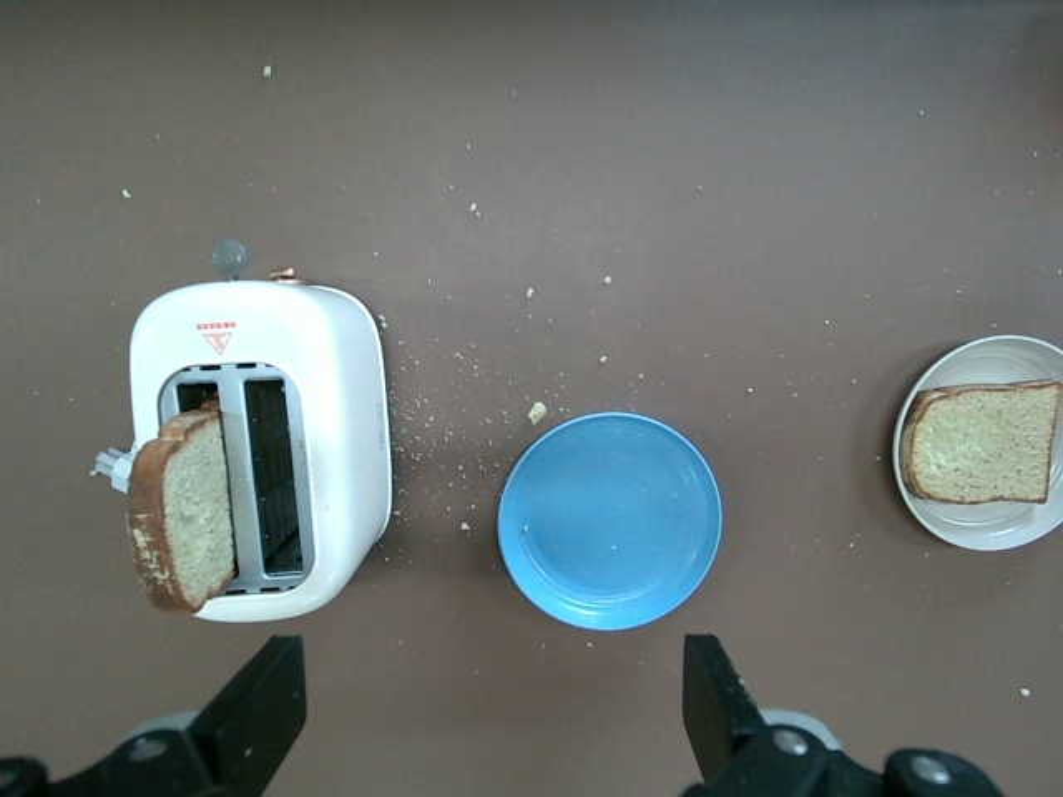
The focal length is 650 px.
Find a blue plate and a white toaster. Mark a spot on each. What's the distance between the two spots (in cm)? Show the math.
Blue plate: at (608, 520), depth ≈ 58.3 cm
White toaster: at (339, 384), depth ≈ 41.6 cm
Difference in the image plane ≈ 22.6 cm
Depth difference = 58.3 − 41.6 = 16.7 cm
Straight-line distance = √(difference in the image plane² + depth difference²) = √(22.6² + 16.7²) = 28.1 cm
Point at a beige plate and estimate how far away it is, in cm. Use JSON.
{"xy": [997, 523], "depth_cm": 59.7}
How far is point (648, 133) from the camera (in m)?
0.548
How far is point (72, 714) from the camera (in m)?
0.586
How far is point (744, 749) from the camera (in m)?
0.105
